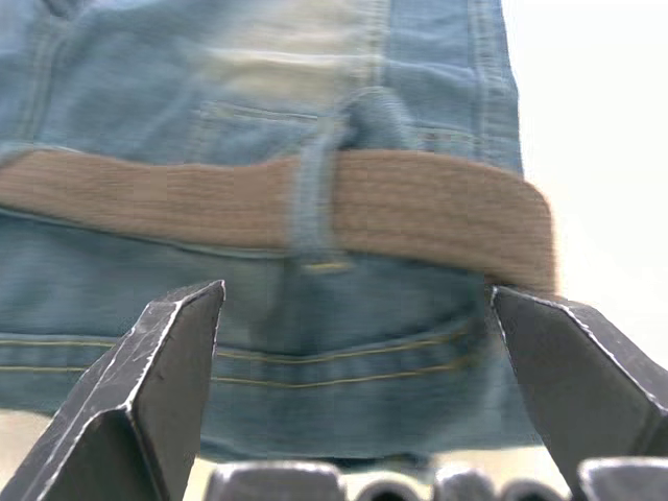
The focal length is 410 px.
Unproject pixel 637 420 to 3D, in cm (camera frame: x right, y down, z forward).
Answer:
(4.5, 2.5, 6.0)

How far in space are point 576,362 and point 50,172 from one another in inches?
6.71

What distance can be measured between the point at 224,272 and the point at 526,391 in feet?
0.288

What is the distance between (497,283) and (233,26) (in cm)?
22.7

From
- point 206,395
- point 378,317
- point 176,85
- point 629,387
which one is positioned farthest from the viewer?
point 176,85

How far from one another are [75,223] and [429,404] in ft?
0.419

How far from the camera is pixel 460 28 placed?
0.239 metres

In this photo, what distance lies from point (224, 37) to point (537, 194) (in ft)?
0.685

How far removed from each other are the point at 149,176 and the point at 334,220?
72 mm

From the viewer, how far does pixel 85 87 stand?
0.701 feet

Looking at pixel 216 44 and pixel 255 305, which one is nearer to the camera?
pixel 255 305

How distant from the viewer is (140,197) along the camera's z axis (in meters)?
0.138

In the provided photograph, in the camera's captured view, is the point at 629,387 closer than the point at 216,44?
Yes

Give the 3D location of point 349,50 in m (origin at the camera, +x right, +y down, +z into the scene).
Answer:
(0.008, -0.111, 0.228)

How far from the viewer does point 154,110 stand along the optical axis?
0.202 meters

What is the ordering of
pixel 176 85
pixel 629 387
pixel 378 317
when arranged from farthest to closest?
pixel 176 85 > pixel 378 317 > pixel 629 387

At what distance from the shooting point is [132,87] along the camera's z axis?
0.212 meters

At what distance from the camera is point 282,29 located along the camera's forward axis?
245mm

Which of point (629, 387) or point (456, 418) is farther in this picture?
point (456, 418)

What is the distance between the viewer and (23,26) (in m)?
0.234

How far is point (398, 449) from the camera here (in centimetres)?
10.8

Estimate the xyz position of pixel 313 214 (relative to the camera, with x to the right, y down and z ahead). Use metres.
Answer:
(-0.006, -0.010, 0.116)

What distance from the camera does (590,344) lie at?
0.227 ft
